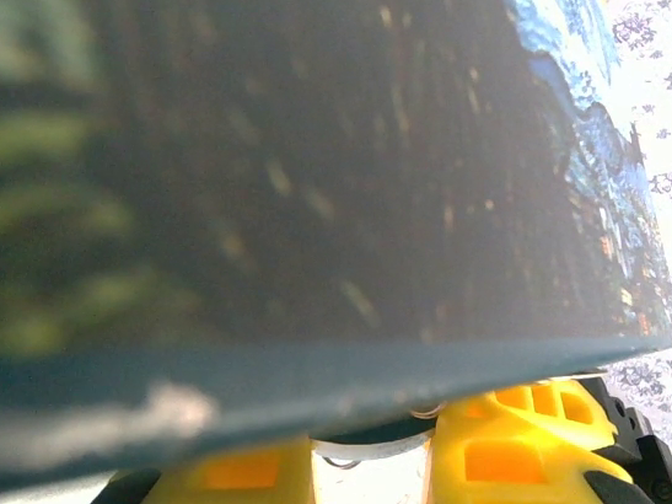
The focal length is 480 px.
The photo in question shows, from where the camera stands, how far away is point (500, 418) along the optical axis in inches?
2.83

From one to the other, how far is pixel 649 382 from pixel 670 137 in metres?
0.289

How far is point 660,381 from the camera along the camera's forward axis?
1.791ft

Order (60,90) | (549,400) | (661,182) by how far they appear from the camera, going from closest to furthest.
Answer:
(60,90), (549,400), (661,182)

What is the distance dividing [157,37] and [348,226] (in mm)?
23

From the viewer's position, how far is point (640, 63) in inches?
20.91

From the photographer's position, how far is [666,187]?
0.527m

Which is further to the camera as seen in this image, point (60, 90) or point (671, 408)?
point (671, 408)

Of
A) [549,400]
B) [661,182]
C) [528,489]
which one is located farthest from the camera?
[661,182]

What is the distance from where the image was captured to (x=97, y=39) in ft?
0.107

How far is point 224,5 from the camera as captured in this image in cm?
3.9

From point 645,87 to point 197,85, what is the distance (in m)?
0.642

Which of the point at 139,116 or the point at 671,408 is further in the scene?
the point at 671,408

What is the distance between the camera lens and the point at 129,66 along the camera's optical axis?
0.111ft

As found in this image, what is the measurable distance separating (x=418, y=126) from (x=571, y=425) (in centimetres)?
11.7

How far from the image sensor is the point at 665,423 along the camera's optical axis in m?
0.546

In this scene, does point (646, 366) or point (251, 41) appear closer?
point (251, 41)

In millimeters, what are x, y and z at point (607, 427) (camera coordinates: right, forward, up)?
(82, 142, -53)

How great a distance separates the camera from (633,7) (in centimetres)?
53.0

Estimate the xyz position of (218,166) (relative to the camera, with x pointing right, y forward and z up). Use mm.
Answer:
(-9, 38, 7)

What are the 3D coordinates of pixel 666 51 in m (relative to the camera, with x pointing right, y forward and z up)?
(0.375, 0.516, 0.228)

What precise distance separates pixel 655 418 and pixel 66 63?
68.8 centimetres

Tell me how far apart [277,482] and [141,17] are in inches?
2.07
